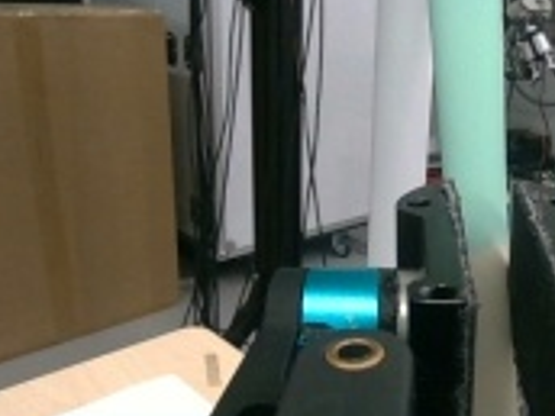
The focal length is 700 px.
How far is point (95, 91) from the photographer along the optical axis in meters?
1.964

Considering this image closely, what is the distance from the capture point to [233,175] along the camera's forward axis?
2082 mm

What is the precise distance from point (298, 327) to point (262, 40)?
133.6 centimetres

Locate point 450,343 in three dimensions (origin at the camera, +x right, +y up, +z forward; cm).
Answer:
(1.9, -1.5, 7.5)

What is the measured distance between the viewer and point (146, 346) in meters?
0.780

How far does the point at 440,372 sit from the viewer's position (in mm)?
76

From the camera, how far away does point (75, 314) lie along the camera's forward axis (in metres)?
2.082

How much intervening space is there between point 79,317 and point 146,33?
80.7cm

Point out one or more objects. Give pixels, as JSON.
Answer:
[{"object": "green handle", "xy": [466, 27]}]

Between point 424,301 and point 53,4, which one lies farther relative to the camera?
point 53,4

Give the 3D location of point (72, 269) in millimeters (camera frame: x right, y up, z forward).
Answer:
(-541, -168, 2045)

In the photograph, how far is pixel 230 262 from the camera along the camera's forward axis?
95.32 inches

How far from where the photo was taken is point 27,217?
6.364 ft

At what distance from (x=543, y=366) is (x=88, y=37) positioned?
1959mm

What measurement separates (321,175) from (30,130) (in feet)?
3.035

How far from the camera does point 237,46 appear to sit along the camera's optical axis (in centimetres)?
186.8

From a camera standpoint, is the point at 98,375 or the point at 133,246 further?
the point at 133,246

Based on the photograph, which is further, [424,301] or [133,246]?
[133,246]
